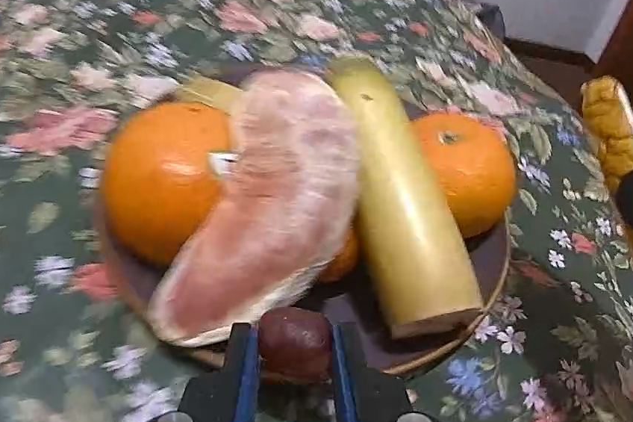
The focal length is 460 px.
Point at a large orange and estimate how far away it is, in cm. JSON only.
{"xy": [161, 186], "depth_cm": 15.1}
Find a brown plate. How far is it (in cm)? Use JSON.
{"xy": [348, 300], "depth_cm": 18.1}
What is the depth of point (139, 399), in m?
0.15
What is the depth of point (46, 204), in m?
0.19
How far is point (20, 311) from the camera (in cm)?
15.2
